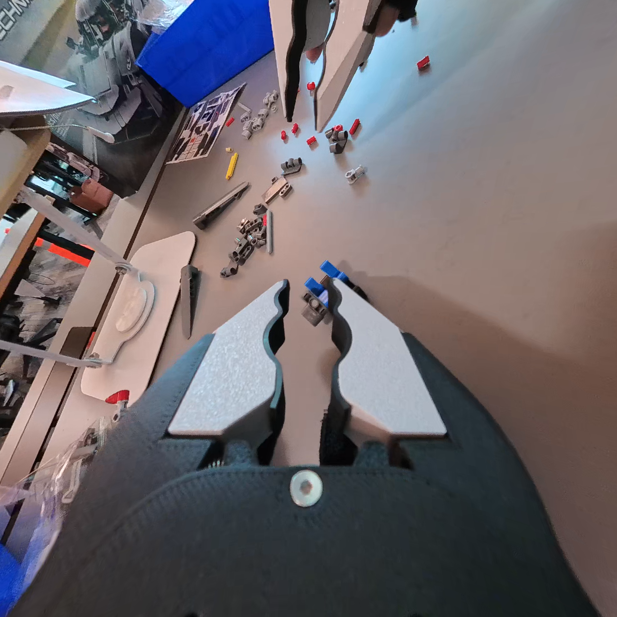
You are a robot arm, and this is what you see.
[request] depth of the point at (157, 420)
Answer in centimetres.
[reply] About 6.5 centimetres from the camera.
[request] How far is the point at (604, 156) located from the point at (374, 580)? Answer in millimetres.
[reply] Looks like 217 millimetres.
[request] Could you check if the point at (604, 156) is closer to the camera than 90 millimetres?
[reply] No
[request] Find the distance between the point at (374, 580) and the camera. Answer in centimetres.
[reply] About 3.9 centimetres.
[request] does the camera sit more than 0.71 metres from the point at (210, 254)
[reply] No
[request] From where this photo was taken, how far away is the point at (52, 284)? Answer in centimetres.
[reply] The depth is 350.3 centimetres.
